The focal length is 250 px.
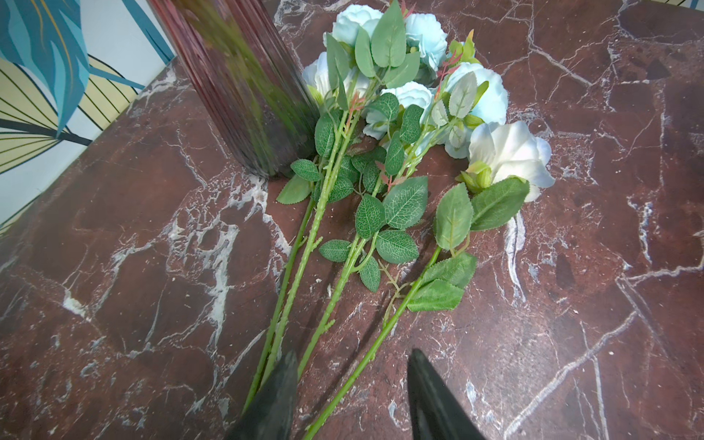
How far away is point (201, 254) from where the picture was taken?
0.266 meters

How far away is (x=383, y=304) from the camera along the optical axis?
0.228 m

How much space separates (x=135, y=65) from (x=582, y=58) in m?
0.627

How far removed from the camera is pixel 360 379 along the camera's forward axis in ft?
0.686

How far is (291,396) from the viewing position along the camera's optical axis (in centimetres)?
8.5

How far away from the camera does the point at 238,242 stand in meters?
0.266

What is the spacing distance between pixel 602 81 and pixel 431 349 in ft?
1.133

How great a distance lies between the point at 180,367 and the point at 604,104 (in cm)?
50.9

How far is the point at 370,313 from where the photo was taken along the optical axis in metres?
0.226

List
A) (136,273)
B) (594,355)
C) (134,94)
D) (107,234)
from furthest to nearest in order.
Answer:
(134,94)
(107,234)
(136,273)
(594,355)

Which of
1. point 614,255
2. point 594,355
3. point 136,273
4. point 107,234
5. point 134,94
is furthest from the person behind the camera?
point 134,94

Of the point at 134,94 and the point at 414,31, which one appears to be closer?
the point at 414,31

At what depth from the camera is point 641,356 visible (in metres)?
0.193

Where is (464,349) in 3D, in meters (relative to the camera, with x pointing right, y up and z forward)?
(0.095, -0.103, 0.208)

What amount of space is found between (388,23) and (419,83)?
0.208 feet

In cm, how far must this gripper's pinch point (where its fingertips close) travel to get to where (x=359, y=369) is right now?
11.8

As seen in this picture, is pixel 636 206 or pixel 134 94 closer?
pixel 636 206

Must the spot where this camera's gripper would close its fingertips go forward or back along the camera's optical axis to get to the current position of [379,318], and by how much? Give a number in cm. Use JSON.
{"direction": "forward", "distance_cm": 12.9}

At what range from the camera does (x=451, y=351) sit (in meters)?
0.209

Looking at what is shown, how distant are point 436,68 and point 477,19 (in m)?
0.154

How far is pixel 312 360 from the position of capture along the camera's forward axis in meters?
0.218

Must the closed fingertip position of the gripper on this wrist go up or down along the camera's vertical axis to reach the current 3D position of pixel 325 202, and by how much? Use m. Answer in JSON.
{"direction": "up", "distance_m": 0.065}

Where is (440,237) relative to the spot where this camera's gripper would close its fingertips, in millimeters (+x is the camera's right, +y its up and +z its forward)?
(73, 36, 109)

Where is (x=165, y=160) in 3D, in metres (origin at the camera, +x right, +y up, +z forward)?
(-0.240, 0.072, 0.319)

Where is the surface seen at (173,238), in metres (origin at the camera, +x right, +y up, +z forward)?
(-0.201, -0.020, 0.277)

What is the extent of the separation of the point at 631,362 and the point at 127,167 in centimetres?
55.4
